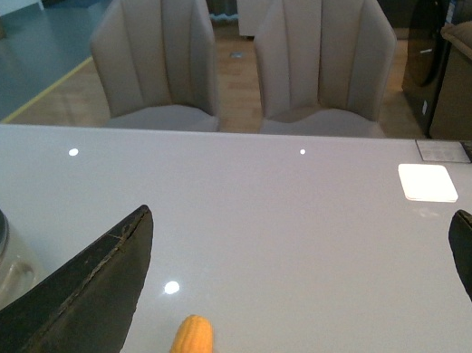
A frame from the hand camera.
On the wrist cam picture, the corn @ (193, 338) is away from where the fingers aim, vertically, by 0.292 m down.
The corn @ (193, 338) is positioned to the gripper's left.
